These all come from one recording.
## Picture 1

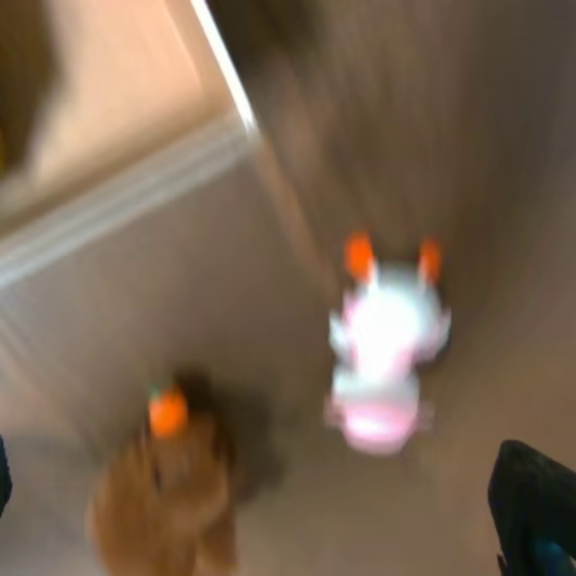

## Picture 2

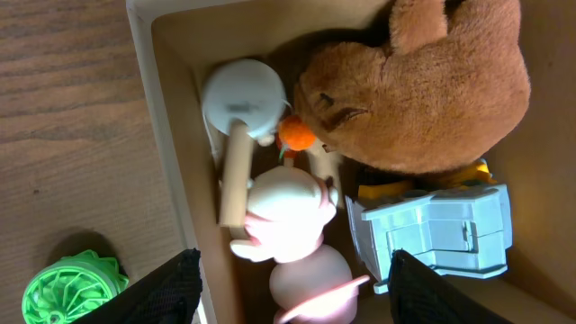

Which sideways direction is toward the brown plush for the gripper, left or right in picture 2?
right
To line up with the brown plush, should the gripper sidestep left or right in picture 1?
left
